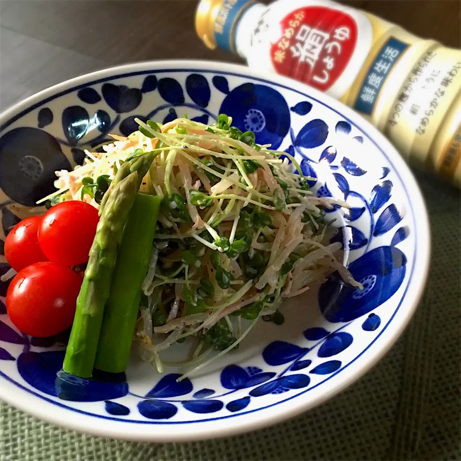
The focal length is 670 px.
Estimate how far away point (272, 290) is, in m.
0.300
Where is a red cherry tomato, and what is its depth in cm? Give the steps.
Location: (42, 298)
Edges: (18, 327), (69, 269)
Span in the image = √((69 − 18)² + (327 − 269)²) = 77 px
Real span ≈ 3.2 cm
Depth = focal length × real span ÷ span in the image = 670 × 3.2 ÷ 77 = 27.8 cm
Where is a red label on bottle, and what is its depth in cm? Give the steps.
Location: (315, 45)
Edges: (278, 72), (351, 18)
Span in the image = √((351 − 278)² + (72 − 18)²) = 91 px
Real span ≈ 5.2 cm
Depth = focal length × real span ÷ span in the image = 670 × 5.2 ÷ 91 = 38.3 cm
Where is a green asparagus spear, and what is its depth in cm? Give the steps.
Location: (103, 265)
Edges: (72, 373), (135, 158)
Span in the image = √((135 − 72)² + (373 − 158)²) = 224 px
Real span ≈ 8.9 cm
Depth = focal length × real span ÷ span in the image = 670 × 8.9 ÷ 224 = 26.6 cm
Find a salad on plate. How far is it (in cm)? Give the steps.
Location: (168, 246)
Edges: (7, 294), (345, 203)
Span in the image = √((345 − 7)² + (294 − 203)²) = 350 px
Real span ≈ 15.4 cm
Depth = focal length × real span ÷ span in the image = 670 × 15.4 ÷ 350 = 29.5 cm
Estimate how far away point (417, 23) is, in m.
0.470
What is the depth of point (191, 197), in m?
0.291
